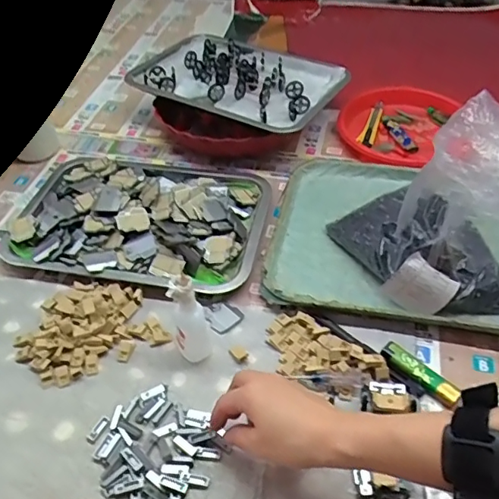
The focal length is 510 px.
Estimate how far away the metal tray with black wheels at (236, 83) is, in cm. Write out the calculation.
Opposite edges: (125, 80), (349, 73)
Real span: about 35.3 cm
Apparent span = sqrt((349 - 125)^2 + (80 - 73)^2) = 224 px
Distance from the camera = focal length * real span / apparent span = 510 * 35.3 / 224 = 80.4 cm
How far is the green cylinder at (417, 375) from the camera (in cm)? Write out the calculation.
Opposite edges: (383, 347), (458, 401)
Real span: about 8.8 cm
Apparent span = sqrt((458 - 383)^2 + (401 - 347)^2) = 92 px
Distance from the camera = focal length * real span / apparent span = 510 * 8.8 / 92 = 48.8 cm
